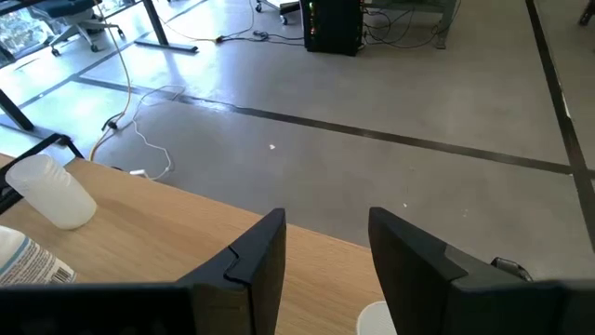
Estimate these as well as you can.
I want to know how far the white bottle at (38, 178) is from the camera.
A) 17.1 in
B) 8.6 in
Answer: B) 8.6 in
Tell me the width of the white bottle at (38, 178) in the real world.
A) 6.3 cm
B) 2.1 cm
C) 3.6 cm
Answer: C) 3.6 cm
